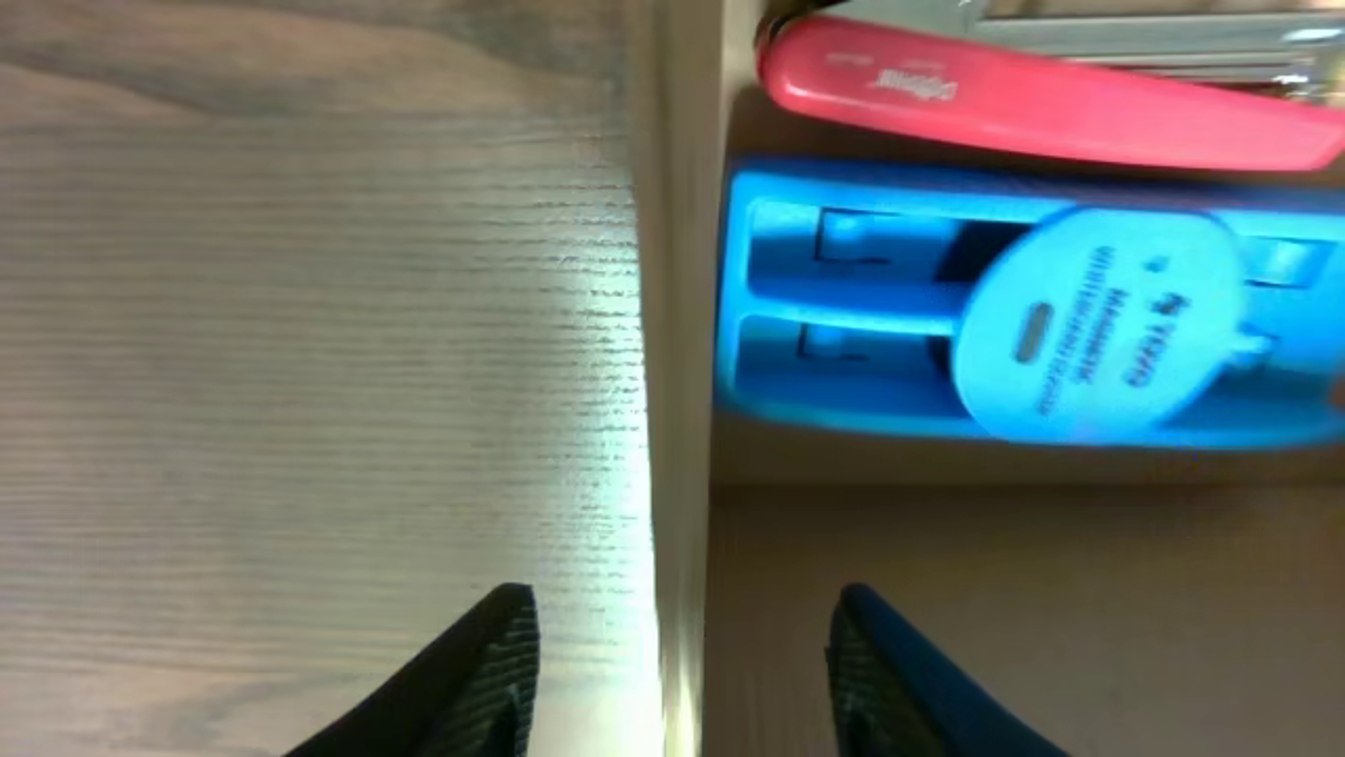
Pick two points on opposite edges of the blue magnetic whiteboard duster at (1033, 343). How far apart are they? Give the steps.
Physical span ~ 5.2 cm
Endpoints: (1027, 442), (1043, 182)
Span in pixels = sqrt((1043 - 1027)**2 + (442 - 182)**2) = 260 px
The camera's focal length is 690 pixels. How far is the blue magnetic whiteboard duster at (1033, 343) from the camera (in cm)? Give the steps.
Depth = focal length * physical span / span in pixels = 690 * 5.2 / 260 = 13.8 cm
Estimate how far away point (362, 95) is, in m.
0.134
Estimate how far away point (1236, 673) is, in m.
0.138
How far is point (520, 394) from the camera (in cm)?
17.1
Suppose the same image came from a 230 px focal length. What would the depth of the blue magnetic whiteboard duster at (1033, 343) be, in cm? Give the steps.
Depth = focal length * physical span / span in pixels = 230 * 5.2 / 260 = 4.6 cm
